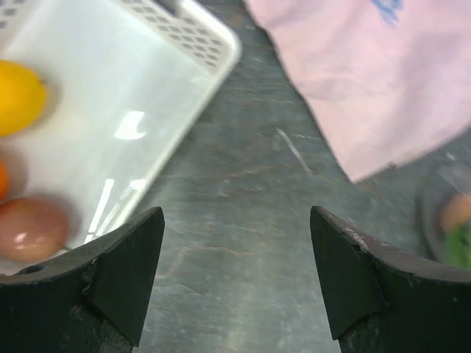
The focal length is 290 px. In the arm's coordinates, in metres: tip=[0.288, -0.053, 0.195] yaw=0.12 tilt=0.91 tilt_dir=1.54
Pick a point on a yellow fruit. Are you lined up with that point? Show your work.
Yellow fruit: pixel (23, 93)
Going straight down, the gripper lands at: (208, 195)
Offset right in the picture ≈ -0.164 m
Offset up in the picture ≈ 0.094 m
Picture right, in the arm's axes = (cos(yaw), sin(yaw)) = (cos(0.12), sin(0.12)) = (0.993, 0.120)
Picture up, in the arm's axes = (-sin(yaw), cos(yaw)) = (-0.120, 0.993)
Move = offset right * picture right + offset up * picture up = -0.164 * (0.993, 0.120) + 0.094 * (-0.120, 0.993) = (-0.174, 0.074) m
New position = tip + move = (0.288, -0.053) + (-0.174, 0.074) = (0.114, 0.021) m
Distance to move = sqrt((-0.174)^2 + 0.074^2) = 0.189 m
Lined up (within 0.02 m)? 0.189 >= 0.02, so no
